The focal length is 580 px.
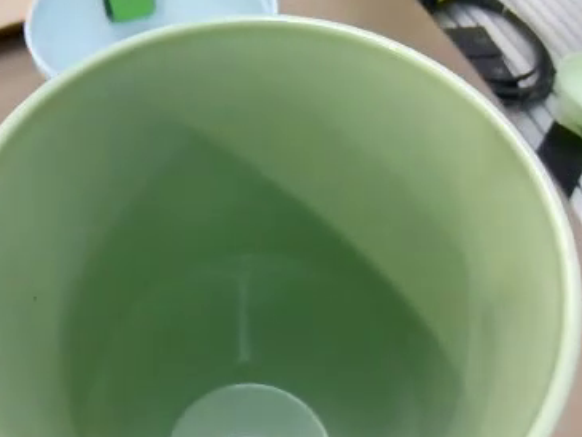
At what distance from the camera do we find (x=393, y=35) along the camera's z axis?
1.671ft

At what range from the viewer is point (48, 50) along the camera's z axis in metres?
0.231

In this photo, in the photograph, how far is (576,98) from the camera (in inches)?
24.12

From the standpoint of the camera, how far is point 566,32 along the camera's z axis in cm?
75.6

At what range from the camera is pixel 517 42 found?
735mm

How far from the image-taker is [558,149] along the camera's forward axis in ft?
2.013

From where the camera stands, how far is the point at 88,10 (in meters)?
0.255

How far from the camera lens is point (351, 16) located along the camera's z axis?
20.63 inches

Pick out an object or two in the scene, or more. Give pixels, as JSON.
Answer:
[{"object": "pale green tumbler", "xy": [251, 311]}]
